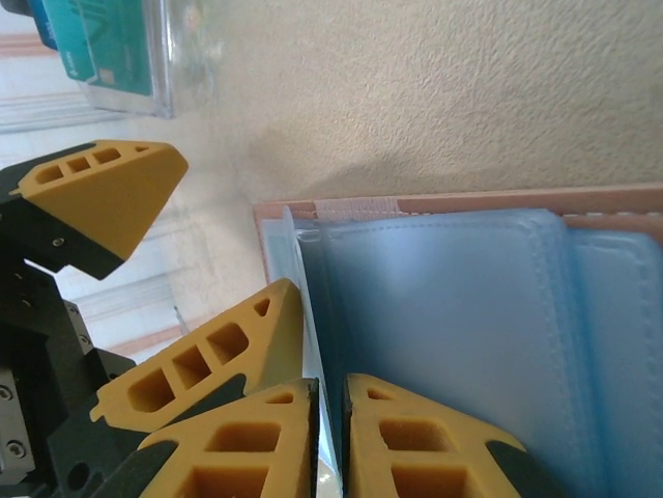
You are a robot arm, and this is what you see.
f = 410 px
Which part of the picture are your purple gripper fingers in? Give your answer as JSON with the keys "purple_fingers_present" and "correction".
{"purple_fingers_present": false, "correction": "The gripper fingers are yellow-orange and black, not purple."}

how far is the hand from the plastic pockets at pixel (445, 312) at the finger tips
Reply in plain English.
0.035 m from the fingertips.

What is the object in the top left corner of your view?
It is a clear plastic case with something teal-green in it.

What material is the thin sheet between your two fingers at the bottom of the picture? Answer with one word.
Plastic

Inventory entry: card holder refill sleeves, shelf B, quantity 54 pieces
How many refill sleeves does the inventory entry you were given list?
The entry lists 54 pieces.

